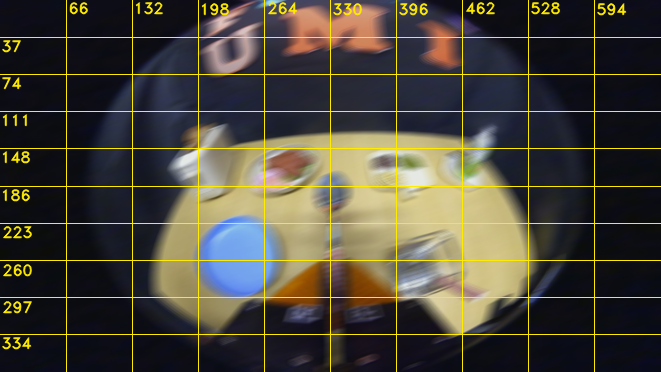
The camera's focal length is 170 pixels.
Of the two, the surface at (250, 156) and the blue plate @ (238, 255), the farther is the surface at (250, 156).
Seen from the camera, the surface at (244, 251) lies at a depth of 28 cm.
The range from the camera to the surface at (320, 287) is 10 cm.
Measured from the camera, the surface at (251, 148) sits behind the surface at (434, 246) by 32 cm.
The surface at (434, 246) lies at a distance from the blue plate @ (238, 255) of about 38 cm.
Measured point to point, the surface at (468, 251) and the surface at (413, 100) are 62 cm apart.
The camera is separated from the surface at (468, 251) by 25 cm.
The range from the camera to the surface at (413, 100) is 52 cm.
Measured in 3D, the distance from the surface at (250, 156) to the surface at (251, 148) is 7 cm.
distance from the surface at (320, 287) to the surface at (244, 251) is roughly 26 cm
